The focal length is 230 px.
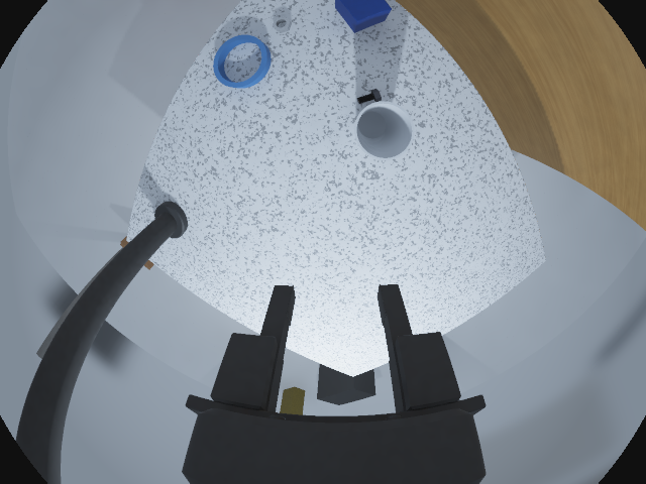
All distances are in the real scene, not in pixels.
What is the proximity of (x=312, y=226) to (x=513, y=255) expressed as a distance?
525 mm

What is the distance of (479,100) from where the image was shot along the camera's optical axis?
28.0 cm

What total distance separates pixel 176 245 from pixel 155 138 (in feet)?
0.879

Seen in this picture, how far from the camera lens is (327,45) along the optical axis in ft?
0.862

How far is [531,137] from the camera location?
0.571 metres

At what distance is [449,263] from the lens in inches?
18.77

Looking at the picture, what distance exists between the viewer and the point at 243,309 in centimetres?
60.4

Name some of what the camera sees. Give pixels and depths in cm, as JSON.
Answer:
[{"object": "bolt", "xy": [370, 97], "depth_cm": 29.6}, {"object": "cup", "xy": [384, 130], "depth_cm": 33.3}, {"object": "nut", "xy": [285, 27], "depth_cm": 23.6}, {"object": "cube", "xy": [362, 12], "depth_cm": 19.1}]

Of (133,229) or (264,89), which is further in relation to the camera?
(133,229)

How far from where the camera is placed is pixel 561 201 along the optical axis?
1.026 metres

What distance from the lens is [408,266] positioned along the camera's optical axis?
48.7 cm

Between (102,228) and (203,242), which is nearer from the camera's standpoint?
(203,242)

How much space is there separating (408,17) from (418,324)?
2.393 feet

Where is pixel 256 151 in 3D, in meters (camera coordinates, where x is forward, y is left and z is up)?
(0.368, 0.116, 0.159)

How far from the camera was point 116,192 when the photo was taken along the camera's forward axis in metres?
1.210

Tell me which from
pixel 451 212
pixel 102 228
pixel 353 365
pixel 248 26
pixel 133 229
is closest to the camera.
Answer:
pixel 248 26

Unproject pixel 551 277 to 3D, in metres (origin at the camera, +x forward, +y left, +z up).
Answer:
(1.431, -2.274, -0.356)

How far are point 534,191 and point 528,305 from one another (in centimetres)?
138.6
